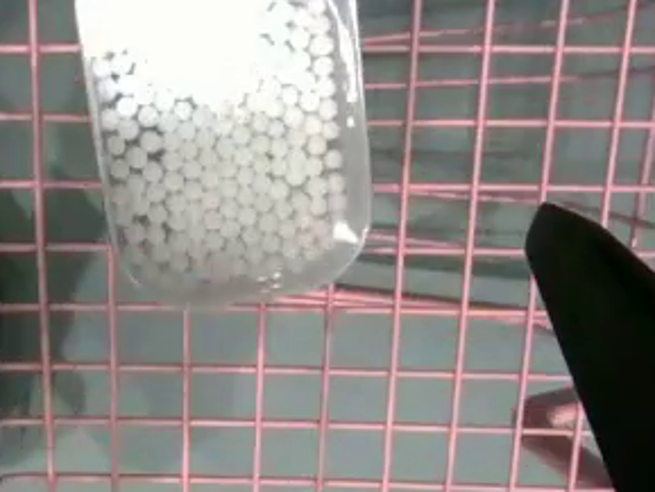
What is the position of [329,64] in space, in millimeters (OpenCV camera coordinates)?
(0, -38, 162)

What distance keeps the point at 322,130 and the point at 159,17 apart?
0.043m

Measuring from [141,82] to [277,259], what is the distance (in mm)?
50

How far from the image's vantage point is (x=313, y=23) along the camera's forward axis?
159mm

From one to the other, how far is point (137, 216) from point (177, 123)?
23 mm

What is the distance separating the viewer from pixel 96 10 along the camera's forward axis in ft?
0.505

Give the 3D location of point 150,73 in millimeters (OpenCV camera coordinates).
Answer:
(-38, -37, 158)

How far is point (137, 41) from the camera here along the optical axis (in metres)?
0.156

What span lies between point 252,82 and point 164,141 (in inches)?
0.91

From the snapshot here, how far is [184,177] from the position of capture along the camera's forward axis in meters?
0.164

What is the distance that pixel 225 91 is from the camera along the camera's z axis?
16.1cm

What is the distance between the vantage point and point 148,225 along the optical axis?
6.51 inches

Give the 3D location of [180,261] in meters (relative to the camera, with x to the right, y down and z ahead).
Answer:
(-0.034, 0.004, 0.168)

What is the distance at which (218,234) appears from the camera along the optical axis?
0.167m

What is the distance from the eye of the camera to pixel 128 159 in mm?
161

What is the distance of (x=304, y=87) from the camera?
162 mm
